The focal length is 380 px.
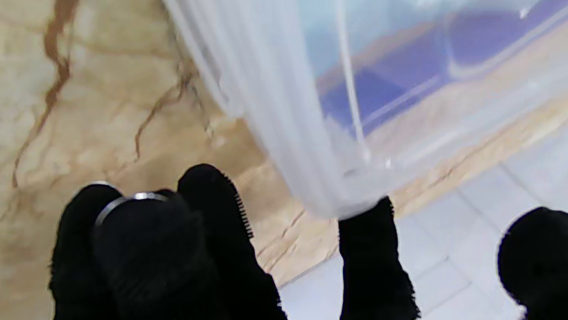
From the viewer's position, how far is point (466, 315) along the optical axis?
0.894 feet

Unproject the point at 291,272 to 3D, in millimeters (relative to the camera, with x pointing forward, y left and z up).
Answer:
(283, -6, -86)

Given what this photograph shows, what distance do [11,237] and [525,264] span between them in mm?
176

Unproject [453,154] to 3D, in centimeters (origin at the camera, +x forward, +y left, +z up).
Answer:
(28.4, -12.6, 0.4)

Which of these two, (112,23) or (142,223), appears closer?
(142,223)

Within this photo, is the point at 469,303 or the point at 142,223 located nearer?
the point at 142,223

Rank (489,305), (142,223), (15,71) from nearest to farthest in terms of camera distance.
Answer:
(142,223), (15,71), (489,305)

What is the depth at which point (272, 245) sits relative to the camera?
24.4 centimetres

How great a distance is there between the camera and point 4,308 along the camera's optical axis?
168mm

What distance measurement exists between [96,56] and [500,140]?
0.982 ft

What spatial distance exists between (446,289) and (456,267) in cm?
2.1

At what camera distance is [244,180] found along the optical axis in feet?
0.63

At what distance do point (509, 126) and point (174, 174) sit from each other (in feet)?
0.85

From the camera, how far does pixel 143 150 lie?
0.499 ft

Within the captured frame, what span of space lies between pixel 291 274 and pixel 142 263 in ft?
0.72

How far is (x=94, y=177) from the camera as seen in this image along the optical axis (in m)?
0.15

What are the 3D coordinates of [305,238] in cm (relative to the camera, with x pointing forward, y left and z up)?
(25.9, -1.5, -5.5)

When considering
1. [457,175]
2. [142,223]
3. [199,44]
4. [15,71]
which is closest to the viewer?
[142,223]

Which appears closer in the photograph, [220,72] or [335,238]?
[220,72]

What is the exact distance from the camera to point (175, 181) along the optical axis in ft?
0.56

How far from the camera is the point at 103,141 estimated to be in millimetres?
141

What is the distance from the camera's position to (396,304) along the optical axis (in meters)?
0.12

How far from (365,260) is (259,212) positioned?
3.72 inches
